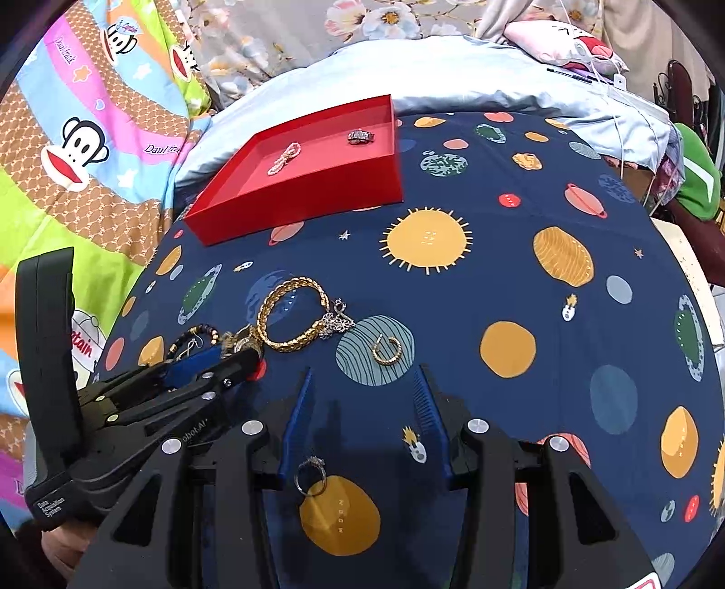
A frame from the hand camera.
Relative to the camera, the spot at 133,269 is deeper than the spot at 467,331 by 22.4 centimeters.
Between the spot at 233,170 and the spot at 569,273, the greater distance from the camera belongs to the spot at 233,170.
Of the spot at 427,295 and the spot at 152,439, the one sitting further away is the spot at 427,295.
